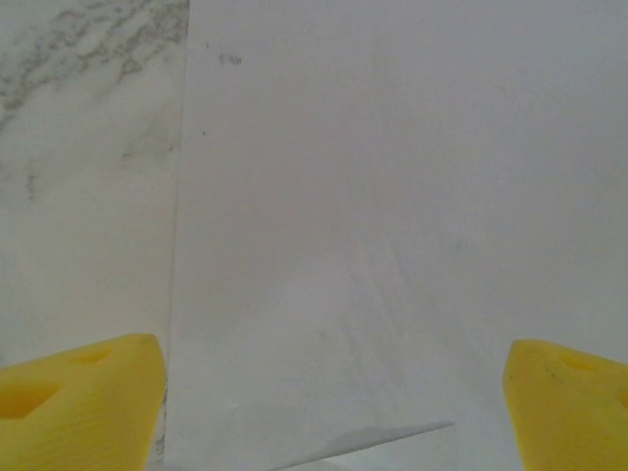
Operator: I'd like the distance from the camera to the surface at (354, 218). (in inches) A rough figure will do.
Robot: 6 inches
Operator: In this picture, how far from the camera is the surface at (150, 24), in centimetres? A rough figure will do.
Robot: 13 centimetres
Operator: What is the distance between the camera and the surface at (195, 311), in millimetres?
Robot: 133 millimetres
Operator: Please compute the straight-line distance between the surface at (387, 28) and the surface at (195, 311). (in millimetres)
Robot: 116 millimetres
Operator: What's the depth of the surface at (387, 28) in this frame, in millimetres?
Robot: 157 millimetres
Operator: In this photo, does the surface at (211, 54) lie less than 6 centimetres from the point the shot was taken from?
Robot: no
